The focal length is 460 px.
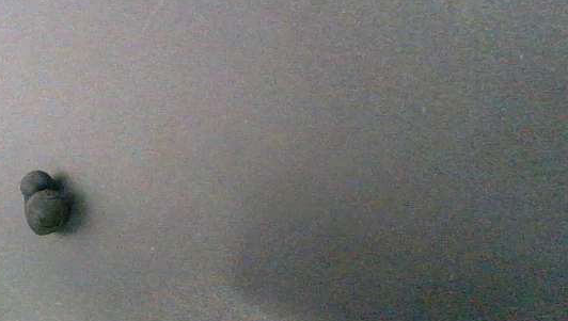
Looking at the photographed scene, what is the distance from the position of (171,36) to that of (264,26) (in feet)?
0.129

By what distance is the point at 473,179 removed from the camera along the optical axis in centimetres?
11.4

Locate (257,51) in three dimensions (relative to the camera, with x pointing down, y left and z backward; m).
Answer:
(-0.035, 0.008, -0.146)

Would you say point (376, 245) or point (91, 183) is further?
point (91, 183)

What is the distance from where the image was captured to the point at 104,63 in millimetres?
180

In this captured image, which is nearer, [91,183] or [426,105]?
[426,105]

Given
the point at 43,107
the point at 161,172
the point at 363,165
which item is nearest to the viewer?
the point at 363,165

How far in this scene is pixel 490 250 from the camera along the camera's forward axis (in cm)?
11.1

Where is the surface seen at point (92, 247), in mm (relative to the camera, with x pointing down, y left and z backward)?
(34, 73, -171)

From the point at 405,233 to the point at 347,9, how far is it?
64 millimetres

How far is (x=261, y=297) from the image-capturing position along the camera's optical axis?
0.137 meters

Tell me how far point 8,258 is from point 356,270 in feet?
0.523

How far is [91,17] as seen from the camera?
18.7 cm

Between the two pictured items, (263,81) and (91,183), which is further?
(91,183)

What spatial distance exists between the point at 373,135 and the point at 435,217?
25 mm

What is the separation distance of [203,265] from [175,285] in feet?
0.044

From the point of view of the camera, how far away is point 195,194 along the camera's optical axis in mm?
151

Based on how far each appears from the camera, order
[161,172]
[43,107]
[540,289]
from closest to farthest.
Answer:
[540,289], [161,172], [43,107]

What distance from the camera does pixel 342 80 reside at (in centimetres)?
13.2

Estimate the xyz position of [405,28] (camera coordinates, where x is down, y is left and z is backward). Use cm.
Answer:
(-3.5, -3.2, -12.5)

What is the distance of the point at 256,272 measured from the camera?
0.138m

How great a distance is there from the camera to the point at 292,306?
132 millimetres
